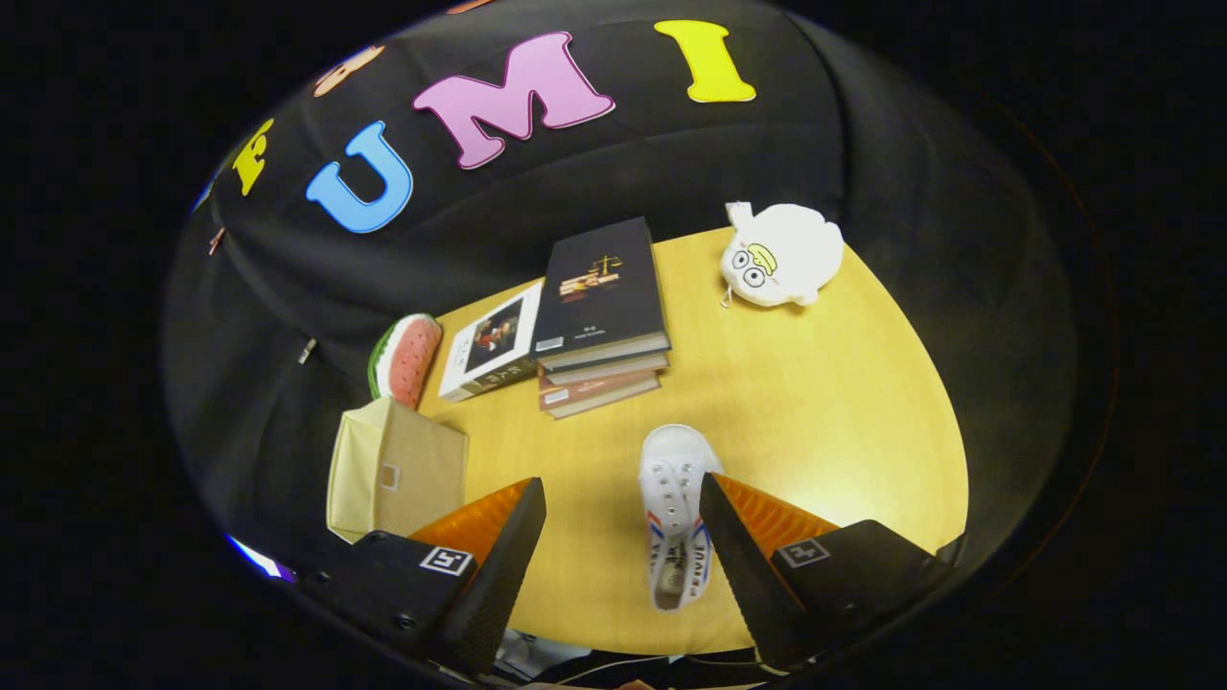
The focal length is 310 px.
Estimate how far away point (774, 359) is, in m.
0.374
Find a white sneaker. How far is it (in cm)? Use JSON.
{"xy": [679, 456], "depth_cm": 29.8}
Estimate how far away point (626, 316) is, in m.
0.345
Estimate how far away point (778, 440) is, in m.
0.312
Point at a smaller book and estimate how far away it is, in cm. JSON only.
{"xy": [564, 401], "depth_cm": 40.8}
